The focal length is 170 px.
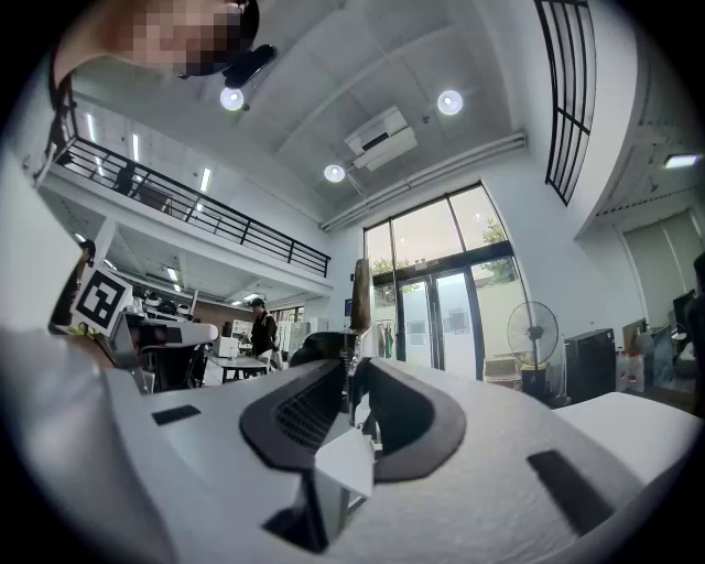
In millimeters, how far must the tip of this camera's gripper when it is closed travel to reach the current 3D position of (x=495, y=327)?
3460

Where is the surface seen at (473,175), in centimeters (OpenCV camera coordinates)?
(278.5, -236.6, 304.3)

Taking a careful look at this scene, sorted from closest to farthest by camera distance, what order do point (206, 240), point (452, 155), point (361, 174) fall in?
1. point (206, 240)
2. point (452, 155)
3. point (361, 174)

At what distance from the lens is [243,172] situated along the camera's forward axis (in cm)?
360.5

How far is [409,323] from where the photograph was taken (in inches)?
136.30

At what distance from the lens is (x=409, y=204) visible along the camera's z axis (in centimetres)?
413.4

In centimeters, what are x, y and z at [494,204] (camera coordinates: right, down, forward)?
(293.2, -151.5, 270.9)

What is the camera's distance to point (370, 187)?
16.156 ft

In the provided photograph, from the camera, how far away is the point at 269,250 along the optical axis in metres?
3.87

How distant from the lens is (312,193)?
5332 mm

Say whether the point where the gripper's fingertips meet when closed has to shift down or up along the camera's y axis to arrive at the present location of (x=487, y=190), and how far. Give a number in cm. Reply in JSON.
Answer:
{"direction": "up", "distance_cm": 195.8}

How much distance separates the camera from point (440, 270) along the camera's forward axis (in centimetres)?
328.6

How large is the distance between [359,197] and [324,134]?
2.19m

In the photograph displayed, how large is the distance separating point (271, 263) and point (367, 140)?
3476 mm

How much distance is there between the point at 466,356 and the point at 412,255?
2.49 meters

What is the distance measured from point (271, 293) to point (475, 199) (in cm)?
665.1

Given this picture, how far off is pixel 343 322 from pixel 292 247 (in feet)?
8.08

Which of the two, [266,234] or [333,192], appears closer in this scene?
[266,234]

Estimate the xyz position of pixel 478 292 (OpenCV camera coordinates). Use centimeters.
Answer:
(235.7, 30.7, 271.2)

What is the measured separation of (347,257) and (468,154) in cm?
412.2

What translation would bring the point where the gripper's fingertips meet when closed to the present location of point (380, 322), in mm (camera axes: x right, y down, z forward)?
(595, 980, 3520)

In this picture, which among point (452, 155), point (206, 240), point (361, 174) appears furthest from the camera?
point (361, 174)

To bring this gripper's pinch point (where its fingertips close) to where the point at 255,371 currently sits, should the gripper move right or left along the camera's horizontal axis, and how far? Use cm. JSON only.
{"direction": "left", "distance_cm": 119.7}

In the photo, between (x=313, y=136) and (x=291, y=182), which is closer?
(x=313, y=136)

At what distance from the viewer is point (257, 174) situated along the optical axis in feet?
12.84

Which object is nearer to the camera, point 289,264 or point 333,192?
point 289,264

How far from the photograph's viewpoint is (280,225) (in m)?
4.28
